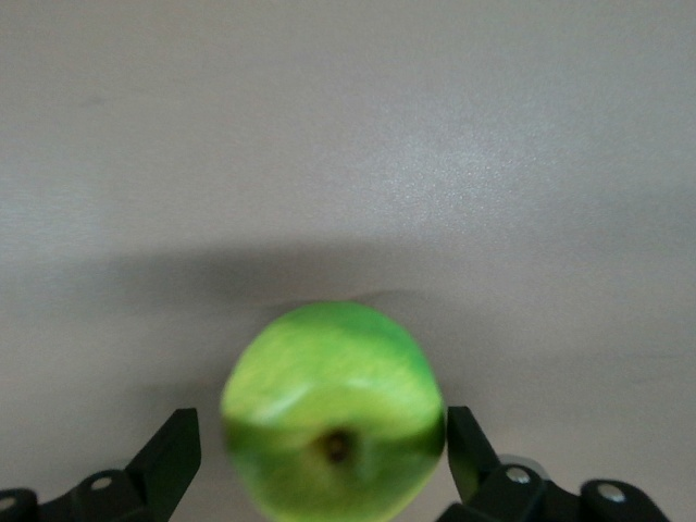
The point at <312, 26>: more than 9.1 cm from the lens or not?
yes
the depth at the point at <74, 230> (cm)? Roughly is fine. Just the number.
19
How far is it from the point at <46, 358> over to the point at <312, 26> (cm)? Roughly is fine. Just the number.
20
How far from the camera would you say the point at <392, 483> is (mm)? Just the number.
139
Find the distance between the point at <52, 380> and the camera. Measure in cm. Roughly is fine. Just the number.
20
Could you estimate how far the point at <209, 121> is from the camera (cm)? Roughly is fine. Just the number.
19
